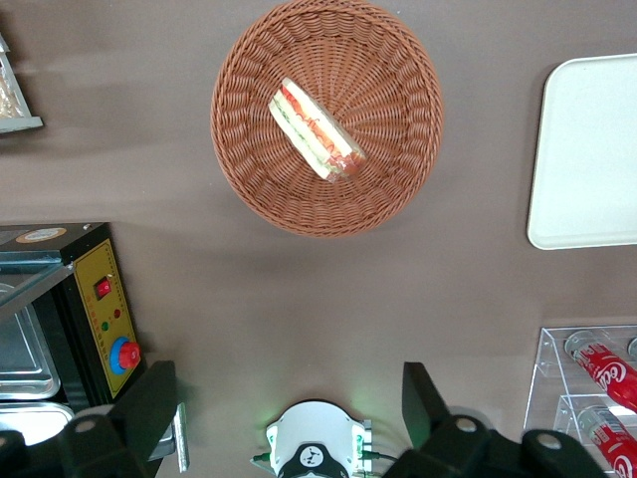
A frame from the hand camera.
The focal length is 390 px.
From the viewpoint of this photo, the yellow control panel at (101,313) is 57 centimeters away.
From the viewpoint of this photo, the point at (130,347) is 63 centimeters away.
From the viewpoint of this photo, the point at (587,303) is 63 centimeters away.
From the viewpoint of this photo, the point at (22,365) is 58 centimeters away.
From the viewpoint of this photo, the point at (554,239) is 59 centimeters away.
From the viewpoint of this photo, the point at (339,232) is 54 centimeters away.
